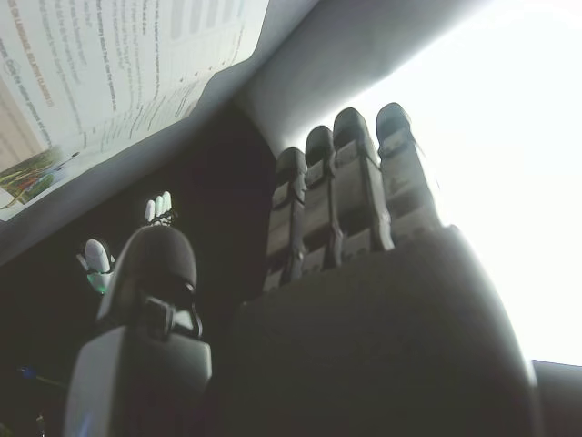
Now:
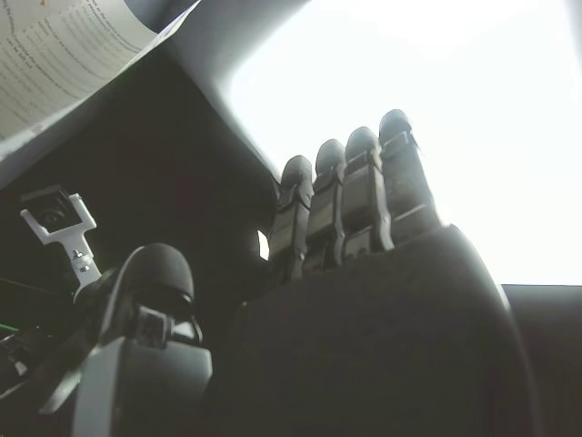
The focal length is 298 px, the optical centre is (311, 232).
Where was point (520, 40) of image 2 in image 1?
out of view
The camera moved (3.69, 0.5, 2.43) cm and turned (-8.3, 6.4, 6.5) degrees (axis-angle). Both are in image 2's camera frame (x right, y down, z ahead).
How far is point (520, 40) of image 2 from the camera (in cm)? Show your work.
In image 1: out of view, so can't triangulate
Depth ≈ 31.8 cm
